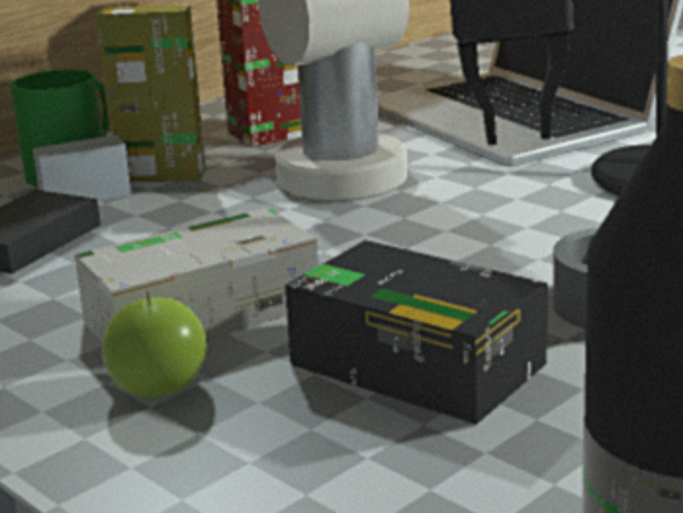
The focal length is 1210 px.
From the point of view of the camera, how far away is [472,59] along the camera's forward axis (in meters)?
0.965

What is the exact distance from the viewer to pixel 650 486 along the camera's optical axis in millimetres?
481

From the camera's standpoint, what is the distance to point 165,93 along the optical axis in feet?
4.141

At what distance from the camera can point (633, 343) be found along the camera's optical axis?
463mm

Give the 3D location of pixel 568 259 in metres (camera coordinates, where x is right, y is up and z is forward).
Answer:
(0.177, -0.002, 0.938)

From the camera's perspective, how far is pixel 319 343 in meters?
0.876

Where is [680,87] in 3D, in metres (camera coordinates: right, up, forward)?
(0.127, 0.063, 0.446)

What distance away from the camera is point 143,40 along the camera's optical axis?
1.241 metres

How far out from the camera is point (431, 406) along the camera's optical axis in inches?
32.72

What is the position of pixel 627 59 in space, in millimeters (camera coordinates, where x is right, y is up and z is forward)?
(336, 231, 1400)

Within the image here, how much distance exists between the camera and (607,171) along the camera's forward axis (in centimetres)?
120.8

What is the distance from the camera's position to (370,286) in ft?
2.841
